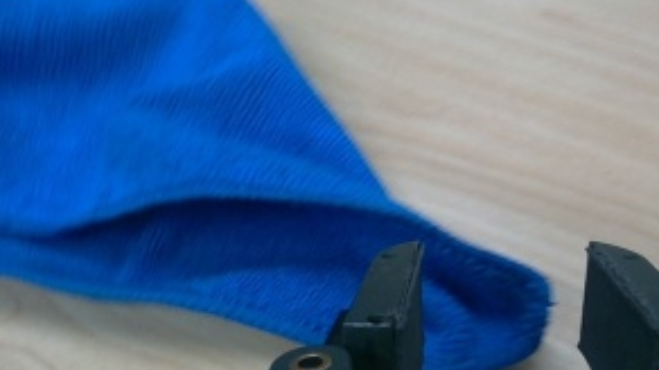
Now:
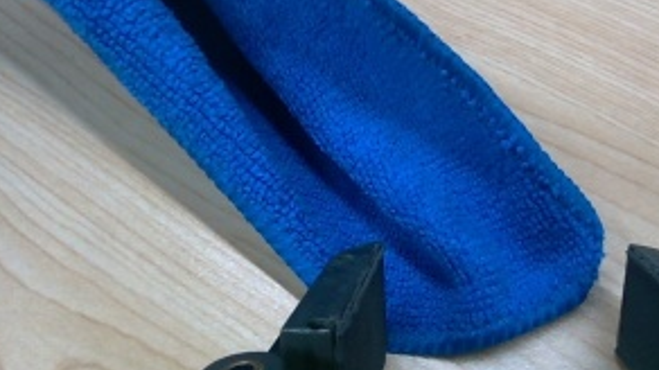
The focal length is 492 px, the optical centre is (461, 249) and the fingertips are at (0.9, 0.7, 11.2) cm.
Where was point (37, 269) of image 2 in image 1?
[104, 322]
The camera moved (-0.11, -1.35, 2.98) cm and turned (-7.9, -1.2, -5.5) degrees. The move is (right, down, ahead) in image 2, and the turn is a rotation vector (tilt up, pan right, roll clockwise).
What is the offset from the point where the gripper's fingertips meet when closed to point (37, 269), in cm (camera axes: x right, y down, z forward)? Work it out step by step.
Same point in image 1: (104, 322)
Lens distortion: small
With the camera's turn undone = (104, 322) rotated by (7.9, 1.2, 5.5) degrees = (120, 220)
Disparity in x = 120 - 37 = 83 px
Pixels from centre = 120 - 461 = -341 px
Depth = (focal length * move right - pixels from centre * move ahead) / disparity = (492 * (-0.11) - (-341) * 2.98) / 83 = (-54.12 - (-1016.18)) / 83 = 962.06 / 83 = 11.6 cm
Right of the camera = (x - centre x) * depth / focal length = (37 - 461) * 11.6 / 492 = -10.0 cm
Down from the camera = (y - centre y) * depth / focal length = (269 - 249) * 11.6 / 492 = 0.5 cm
Offset = (right, down, depth) - fingertips = (-10.0, 0.5, 11.6) - (0.9, 0.7, 11.2) = (-10.9, -0.2, 0.4) cm
Is that point where the fingertips would close? no
